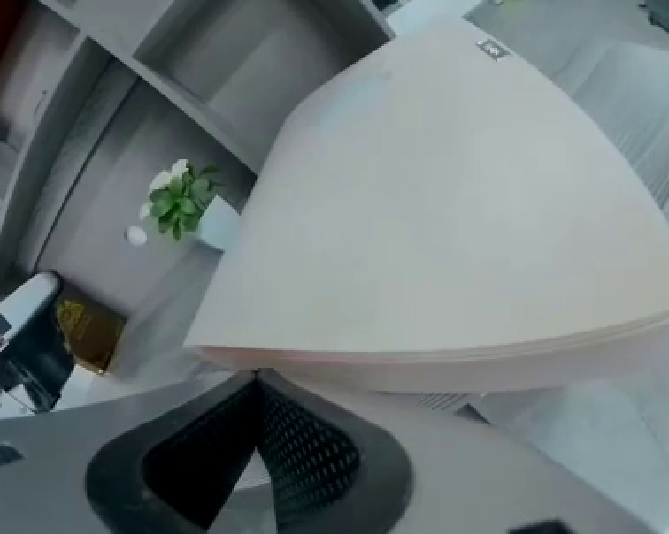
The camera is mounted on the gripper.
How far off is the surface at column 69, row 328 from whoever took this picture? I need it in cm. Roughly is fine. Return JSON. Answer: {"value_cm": 41}
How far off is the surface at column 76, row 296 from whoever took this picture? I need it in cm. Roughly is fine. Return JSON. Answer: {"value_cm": 45}
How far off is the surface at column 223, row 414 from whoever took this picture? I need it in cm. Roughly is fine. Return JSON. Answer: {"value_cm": 9}
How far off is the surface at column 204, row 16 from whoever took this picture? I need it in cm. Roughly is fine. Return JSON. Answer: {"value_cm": 27}
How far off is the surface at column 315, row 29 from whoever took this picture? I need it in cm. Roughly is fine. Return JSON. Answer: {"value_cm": 34}
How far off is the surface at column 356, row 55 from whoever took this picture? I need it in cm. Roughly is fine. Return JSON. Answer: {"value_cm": 39}
